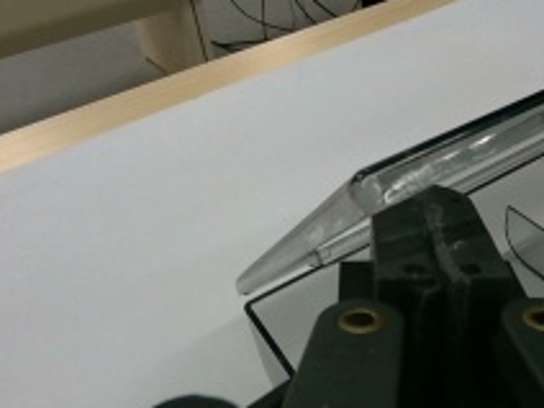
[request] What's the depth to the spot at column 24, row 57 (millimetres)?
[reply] Somewhere near 2461 millimetres.
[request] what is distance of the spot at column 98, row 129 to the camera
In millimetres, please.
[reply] Maybe 437 millimetres.
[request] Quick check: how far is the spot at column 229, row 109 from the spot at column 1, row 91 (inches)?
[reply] approx 82.7 inches
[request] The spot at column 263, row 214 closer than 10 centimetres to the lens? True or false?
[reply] false
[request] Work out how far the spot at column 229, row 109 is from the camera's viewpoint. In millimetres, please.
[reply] About 390 millimetres.
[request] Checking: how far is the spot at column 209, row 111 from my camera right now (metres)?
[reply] It's about 0.392 metres away.
